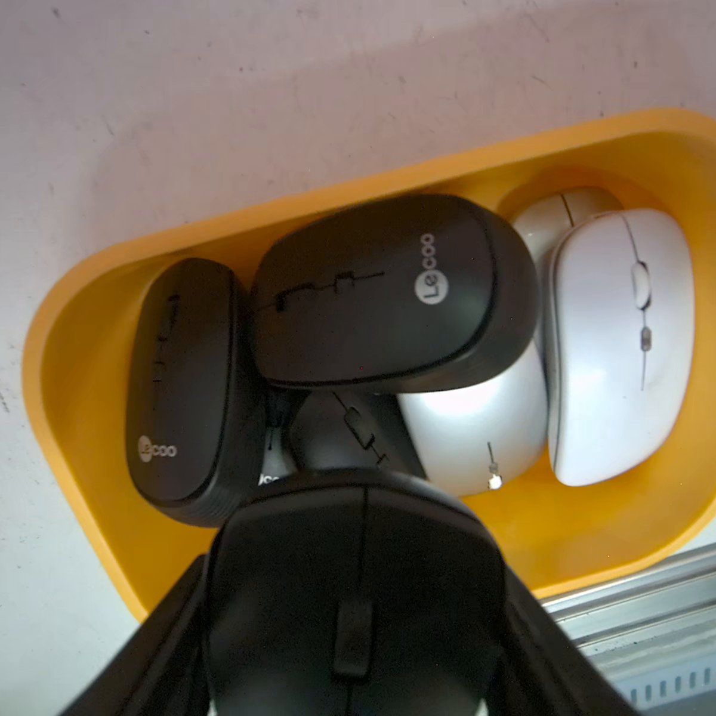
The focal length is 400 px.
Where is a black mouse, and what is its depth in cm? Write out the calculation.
Location: (397, 294)
Edges: (252, 298), (536, 290)
Apparent span = sqrt((536 - 252)^2 + (298 - 290)^2) = 284 px
Actual span: about 9.4 cm
Depth = focal length * actual span / apparent span = 400 * 9.4 / 284 = 13.2 cm
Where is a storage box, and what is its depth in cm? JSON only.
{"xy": [651, 503], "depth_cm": 18.1}
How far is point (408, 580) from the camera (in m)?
0.07
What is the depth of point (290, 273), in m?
0.14
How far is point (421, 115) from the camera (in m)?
0.17
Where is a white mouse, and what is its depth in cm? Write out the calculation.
Location: (620, 317)
Edges: (620, 212), (620, 473)
Apparent span = 473 - 212 = 261 px
Actual span: about 10.4 cm
Depth = focal length * actual span / apparent span = 400 * 10.4 / 261 = 15.9 cm
